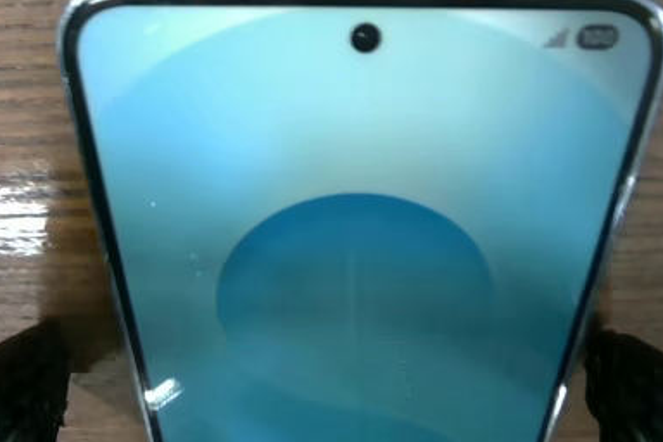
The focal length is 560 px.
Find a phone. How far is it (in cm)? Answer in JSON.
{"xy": [361, 144], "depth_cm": 7.3}
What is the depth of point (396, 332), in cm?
9.0
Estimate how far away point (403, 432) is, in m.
0.101
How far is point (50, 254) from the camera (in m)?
0.089
